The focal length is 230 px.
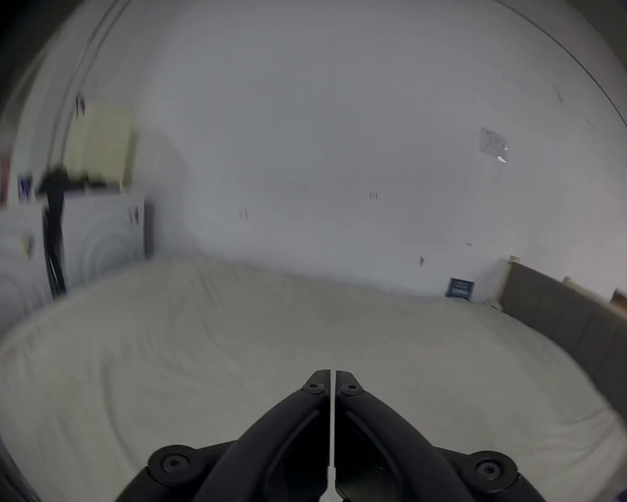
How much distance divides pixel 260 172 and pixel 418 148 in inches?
32.48

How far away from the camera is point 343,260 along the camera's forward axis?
1.169 m

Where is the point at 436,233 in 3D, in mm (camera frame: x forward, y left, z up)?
(1107, -656, 108)

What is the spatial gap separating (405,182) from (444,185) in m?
0.225

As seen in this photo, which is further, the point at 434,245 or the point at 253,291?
the point at 434,245

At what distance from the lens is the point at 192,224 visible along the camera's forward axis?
1.196 m

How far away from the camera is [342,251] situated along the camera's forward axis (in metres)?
1.160

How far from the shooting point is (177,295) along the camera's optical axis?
26.12 inches

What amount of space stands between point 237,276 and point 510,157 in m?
1.671

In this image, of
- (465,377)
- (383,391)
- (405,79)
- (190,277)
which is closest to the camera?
(383,391)

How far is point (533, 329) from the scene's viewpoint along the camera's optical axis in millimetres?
699

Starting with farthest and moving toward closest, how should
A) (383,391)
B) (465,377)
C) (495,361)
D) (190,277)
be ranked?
(190,277) → (495,361) → (465,377) → (383,391)

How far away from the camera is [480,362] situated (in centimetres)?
52.3

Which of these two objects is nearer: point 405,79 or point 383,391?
point 383,391

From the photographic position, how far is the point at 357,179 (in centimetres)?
108.7

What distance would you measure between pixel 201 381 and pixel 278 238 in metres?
0.867

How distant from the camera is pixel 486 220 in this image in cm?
106.3

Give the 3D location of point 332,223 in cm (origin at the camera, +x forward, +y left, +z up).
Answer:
(113.9, -9.3, 14.1)

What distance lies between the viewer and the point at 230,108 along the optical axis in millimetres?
1058

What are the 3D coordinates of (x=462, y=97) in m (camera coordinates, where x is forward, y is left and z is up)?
(0.935, -0.821, 0.925)

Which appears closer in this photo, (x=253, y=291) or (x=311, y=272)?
(x=253, y=291)

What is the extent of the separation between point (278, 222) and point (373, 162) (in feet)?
1.860

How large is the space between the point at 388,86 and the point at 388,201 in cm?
64.7
